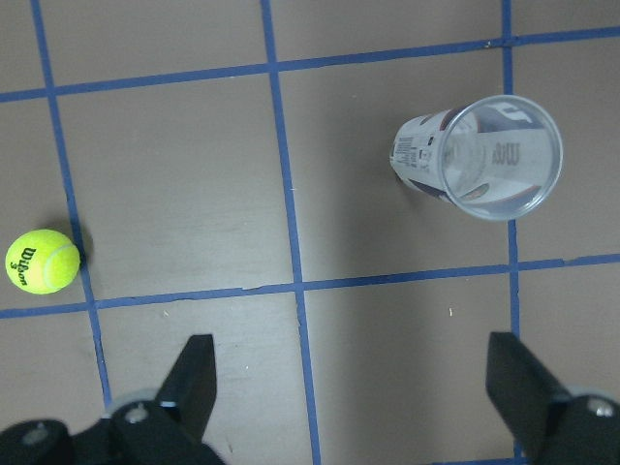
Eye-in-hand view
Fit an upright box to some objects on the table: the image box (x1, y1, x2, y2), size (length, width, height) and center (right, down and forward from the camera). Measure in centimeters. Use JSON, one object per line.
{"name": "yellow tennis ball", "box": [5, 230, 80, 294], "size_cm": [6.2, 5.6, 6.2], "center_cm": [-27.0, 2.8, 47.6]}

